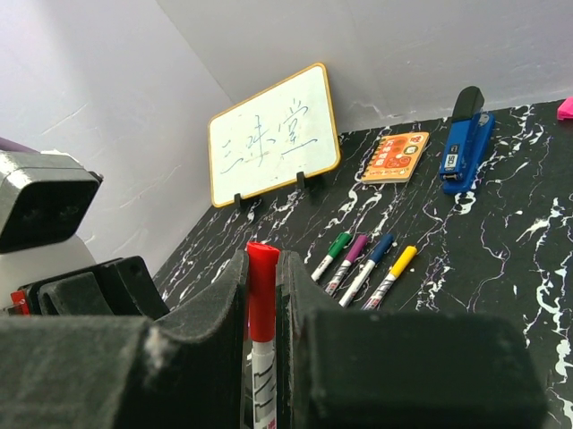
- depth of the spot at pixel (x=547, y=319)
[centimetres]
- Roughly 28.7 centimeters from the viewpoint.
- Please report the distance between the lens and the spot at pixel (x=162, y=193). [centimetres]
- That's 77.7 centimeters.
- Which one's further back, the spot at pixel (x=522, y=327) or the spot at pixel (x=199, y=152)?
- I'd go with the spot at pixel (x=199, y=152).
- Determine the distance from the spot at pixel (x=414, y=108) to the spot at pixel (x=346, y=66). [centimetres]
- I'd say 14.1 centimeters.
- Which one is farther, camera-wise: the spot at pixel (x=415, y=43) or the spot at pixel (x=346, y=66)?
- That would be the spot at pixel (x=346, y=66).
